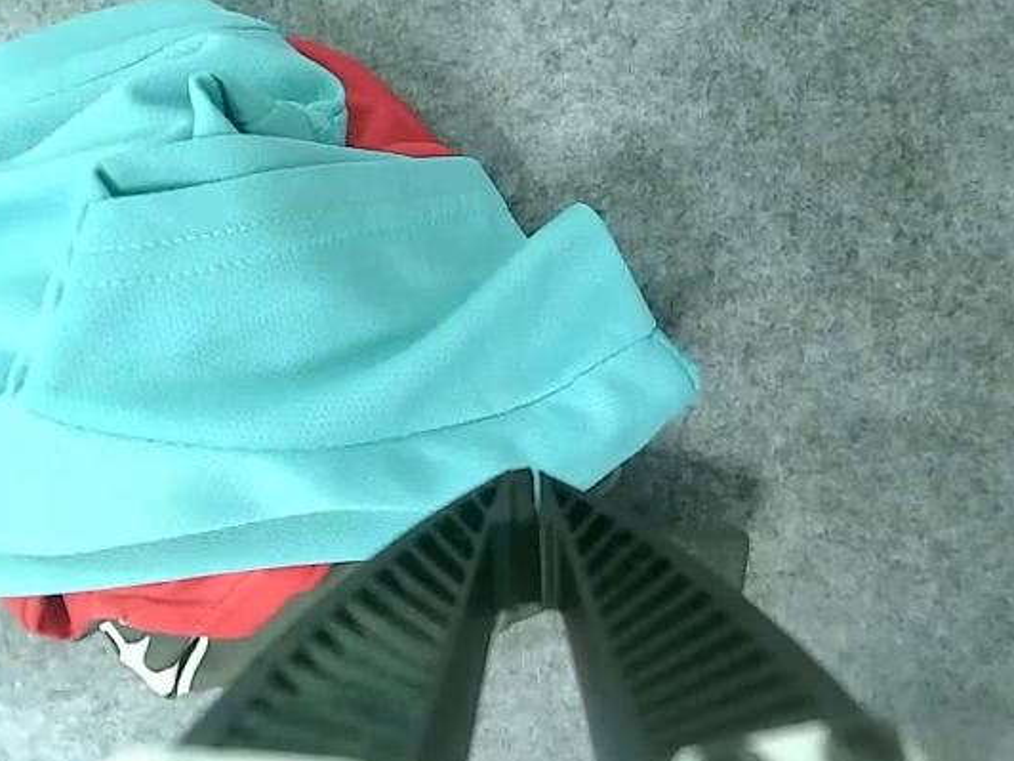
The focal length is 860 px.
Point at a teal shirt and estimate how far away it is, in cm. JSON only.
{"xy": [269, 338], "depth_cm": 17.6}
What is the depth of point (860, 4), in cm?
24.9
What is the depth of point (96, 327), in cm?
16.3
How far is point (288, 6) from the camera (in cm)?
25.8
